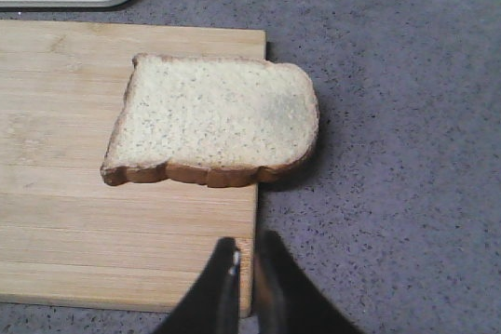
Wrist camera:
How far forward is the bread at column 215, row 122, measured from the fingertips along where the gripper points, in mm?
About 200 mm.
How far apart sideways are the gripper tips and the cutting board at column 42, row 233, and in what direction, in mm?
Left by 126 mm.
From the wrist camera view, is the bread at column 215, row 122 on the gripper's left side? Write 1 for yes and 0 for no.
1
Question for the scene: gripper goes 220 mm ahead in its facing direction — is the cutting board at column 42, row 233 still beyond it? Write 1 for yes and 0 for no.
0
